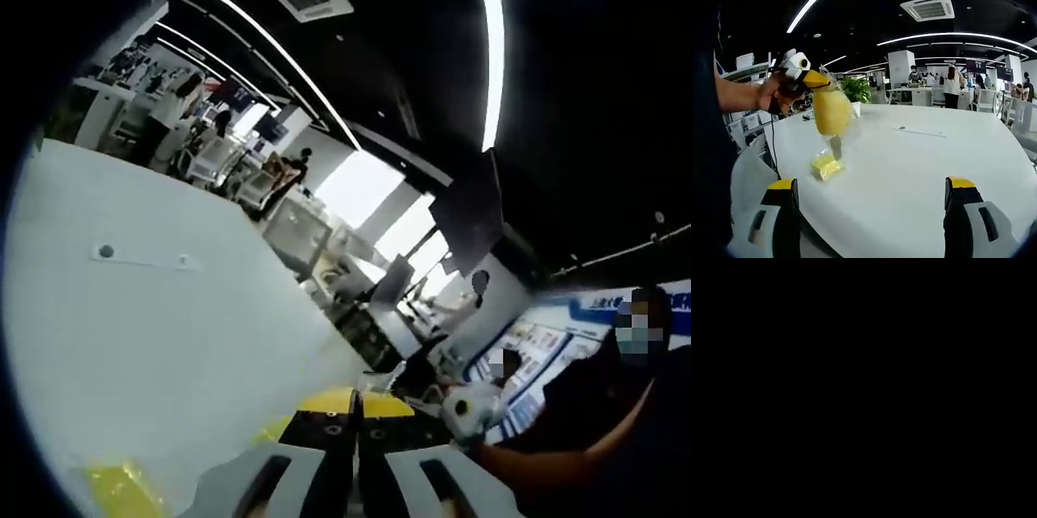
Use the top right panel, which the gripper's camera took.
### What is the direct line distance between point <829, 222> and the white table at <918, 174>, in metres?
0.263m

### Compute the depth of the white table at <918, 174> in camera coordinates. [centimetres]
31.3cm

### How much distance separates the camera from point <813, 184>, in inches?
13.2in

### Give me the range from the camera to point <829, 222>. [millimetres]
210mm

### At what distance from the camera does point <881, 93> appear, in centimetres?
630.9cm

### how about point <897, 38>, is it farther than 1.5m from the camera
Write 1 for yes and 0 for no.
1

